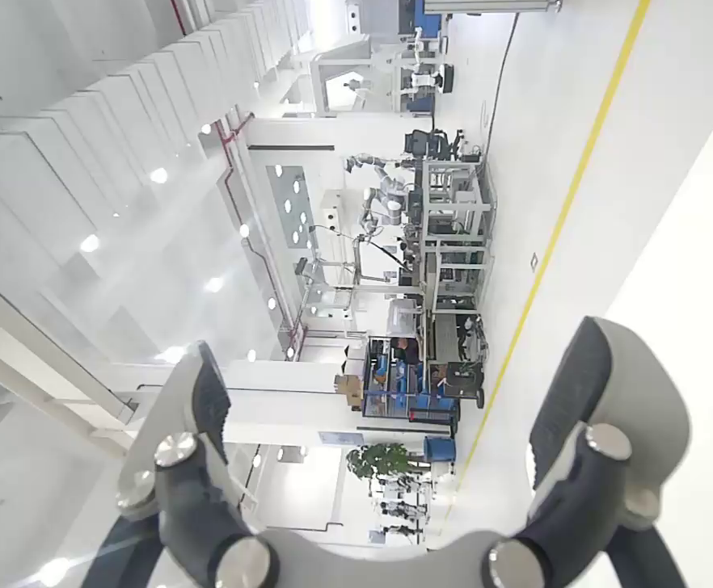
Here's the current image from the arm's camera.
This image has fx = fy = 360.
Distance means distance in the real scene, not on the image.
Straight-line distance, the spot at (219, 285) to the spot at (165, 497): 6.82 m.
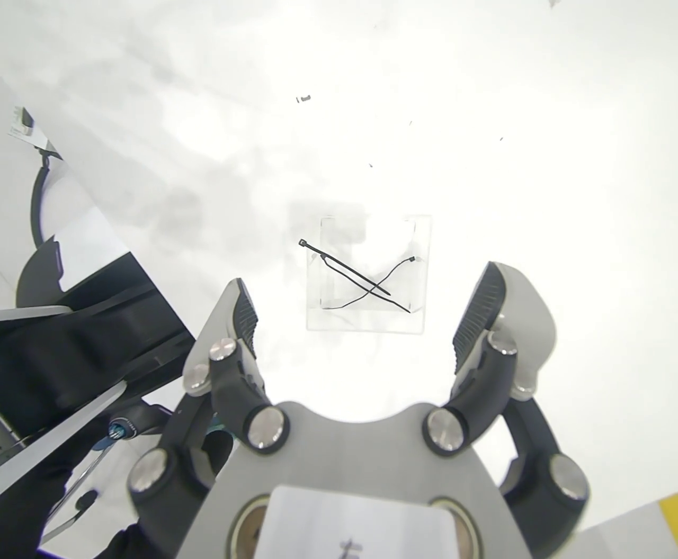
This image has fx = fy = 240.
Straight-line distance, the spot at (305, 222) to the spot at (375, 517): 0.19 m.
